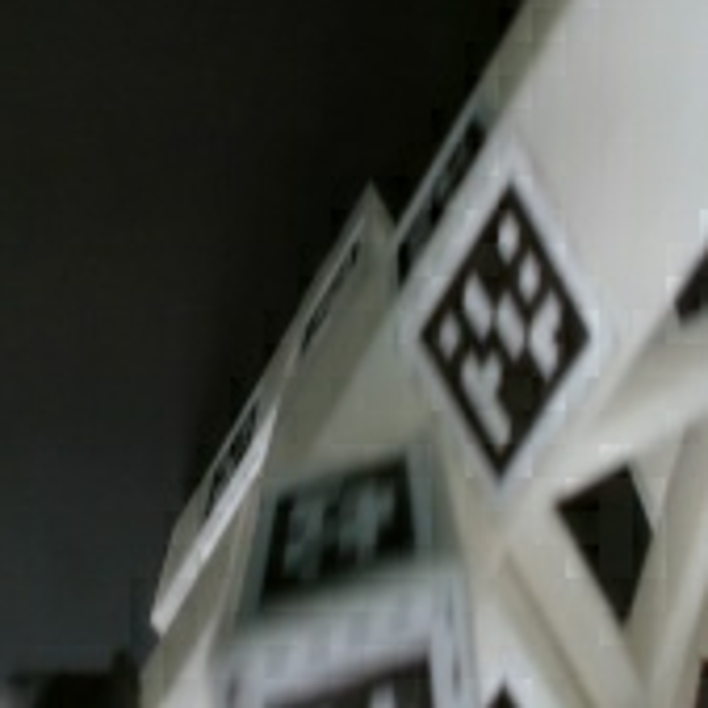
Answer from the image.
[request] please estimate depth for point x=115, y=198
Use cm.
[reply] That's 20.7 centimeters.
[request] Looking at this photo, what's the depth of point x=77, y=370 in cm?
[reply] Approximately 21.7 centimeters.
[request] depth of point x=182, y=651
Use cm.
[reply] 12.6 centimeters or so.
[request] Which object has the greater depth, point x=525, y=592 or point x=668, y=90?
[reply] The farther one is point x=525, y=592.
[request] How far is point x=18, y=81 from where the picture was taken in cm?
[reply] About 20.2 centimeters.
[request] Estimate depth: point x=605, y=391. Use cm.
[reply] It's about 11.2 centimeters away.
